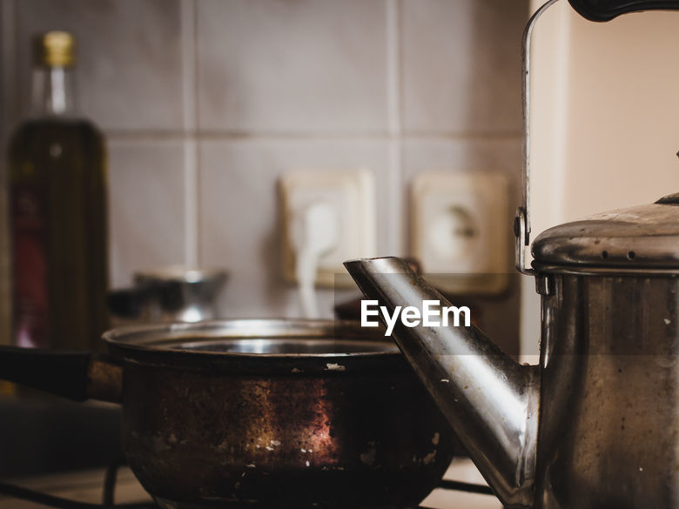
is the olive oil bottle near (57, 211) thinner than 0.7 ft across yep
